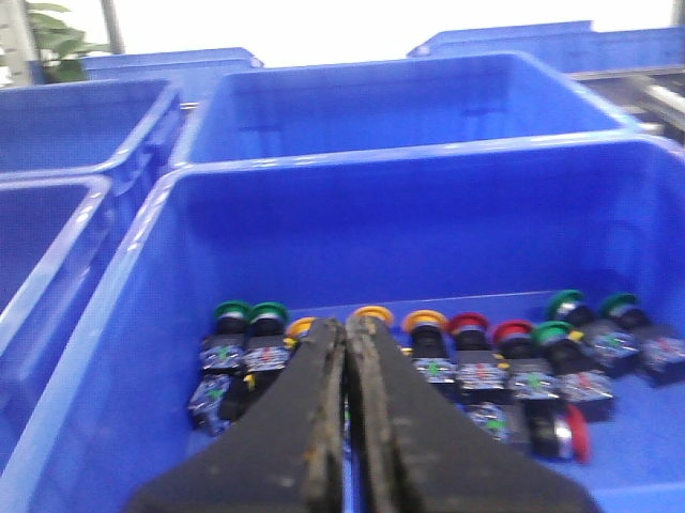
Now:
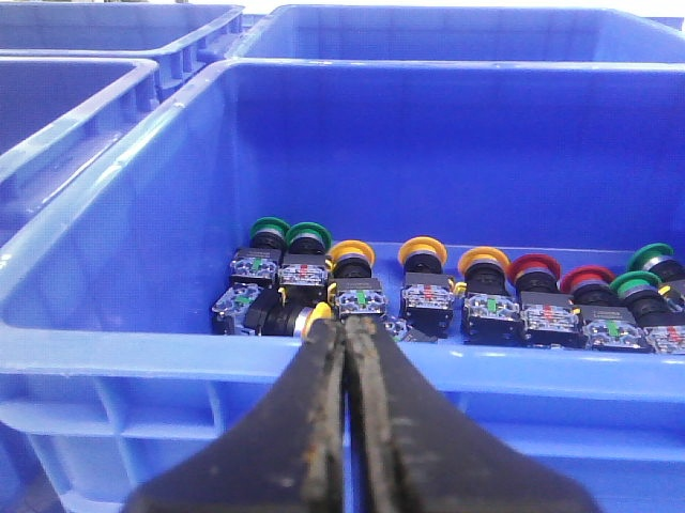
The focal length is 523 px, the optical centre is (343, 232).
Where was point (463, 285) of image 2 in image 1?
[408, 350]
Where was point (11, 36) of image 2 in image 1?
out of view
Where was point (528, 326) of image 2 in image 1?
[464, 385]
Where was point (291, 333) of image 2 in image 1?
hidden
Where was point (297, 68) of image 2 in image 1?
[240, 172]
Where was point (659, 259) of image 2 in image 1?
[573, 305]
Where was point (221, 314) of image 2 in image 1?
[196, 409]
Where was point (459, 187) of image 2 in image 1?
[397, 254]
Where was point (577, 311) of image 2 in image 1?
[504, 366]
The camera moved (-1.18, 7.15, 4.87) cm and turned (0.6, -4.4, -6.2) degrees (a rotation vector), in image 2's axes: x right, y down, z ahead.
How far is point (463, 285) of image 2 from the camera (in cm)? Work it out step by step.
In image 1: (408, 350)
Lens distortion: small
Without the rotation = (408, 350) rotated by (-0.6, 4.4, 6.2) degrees = (436, 366)
Shift in y = 366 - 285 = 81 px
Pixels from centre = 366 - 232 = 134 px
Depth = (focal length * move down - pixels from centre * move ahead) / shift = (523 * 7.15 - 134 * 4.87) / 81 = (3739.45 - 652.58) / 81 = 3086.87 / 81 = 38.1 cm
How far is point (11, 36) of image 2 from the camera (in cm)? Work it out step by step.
In image 1: out of view, so can't triangulate
Depth ≈ 70.2 cm
